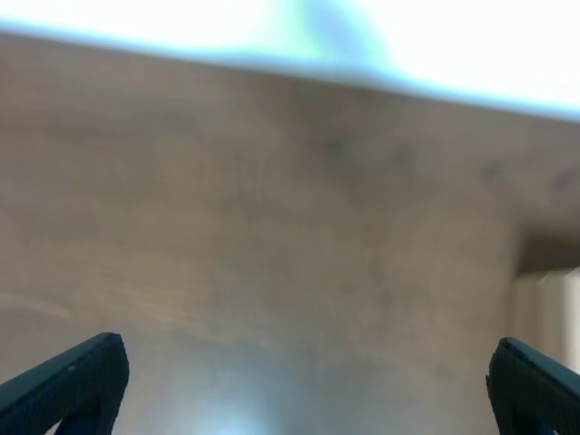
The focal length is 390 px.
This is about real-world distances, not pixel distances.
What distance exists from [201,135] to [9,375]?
1.145ft

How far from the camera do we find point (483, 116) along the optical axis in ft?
1.669

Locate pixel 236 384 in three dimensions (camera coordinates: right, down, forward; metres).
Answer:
(-0.059, 0.186, 0.436)

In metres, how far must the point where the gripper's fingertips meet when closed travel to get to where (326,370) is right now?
0.372

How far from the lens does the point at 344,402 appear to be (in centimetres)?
43.0

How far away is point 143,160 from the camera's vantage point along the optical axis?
1.645 ft

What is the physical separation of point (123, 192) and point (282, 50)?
0.875 feet

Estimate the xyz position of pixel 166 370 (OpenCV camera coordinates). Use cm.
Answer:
(-13.8, 17.1, 44.1)

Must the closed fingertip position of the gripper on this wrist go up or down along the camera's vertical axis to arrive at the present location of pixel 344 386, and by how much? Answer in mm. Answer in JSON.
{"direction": "down", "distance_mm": 154}

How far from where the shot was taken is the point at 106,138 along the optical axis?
50.9 centimetres

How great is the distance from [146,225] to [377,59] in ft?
1.141

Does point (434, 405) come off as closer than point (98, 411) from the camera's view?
No

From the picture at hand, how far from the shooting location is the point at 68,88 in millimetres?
527

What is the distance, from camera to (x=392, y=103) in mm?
515

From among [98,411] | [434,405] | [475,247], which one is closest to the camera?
[98,411]

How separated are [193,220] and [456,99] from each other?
37.6 cm

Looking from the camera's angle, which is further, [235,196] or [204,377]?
[235,196]

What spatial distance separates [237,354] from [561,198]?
44.2 centimetres

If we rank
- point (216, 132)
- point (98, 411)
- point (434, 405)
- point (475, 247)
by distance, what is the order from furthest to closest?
point (216, 132) → point (475, 247) → point (434, 405) → point (98, 411)

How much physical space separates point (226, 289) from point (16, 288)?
24.5 cm

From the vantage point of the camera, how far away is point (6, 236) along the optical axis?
18.92 inches

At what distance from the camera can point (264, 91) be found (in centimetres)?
52.1

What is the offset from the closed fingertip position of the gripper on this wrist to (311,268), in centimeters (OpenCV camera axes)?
(2.3, 2.7, 37.1)

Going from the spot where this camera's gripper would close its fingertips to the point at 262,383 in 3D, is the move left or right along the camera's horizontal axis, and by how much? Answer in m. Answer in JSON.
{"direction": "left", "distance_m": 0.033}

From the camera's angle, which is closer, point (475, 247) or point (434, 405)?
point (434, 405)

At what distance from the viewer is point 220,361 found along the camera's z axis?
0.443 m

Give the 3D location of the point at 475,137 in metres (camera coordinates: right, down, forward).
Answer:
(0.242, -0.105, 0.502)
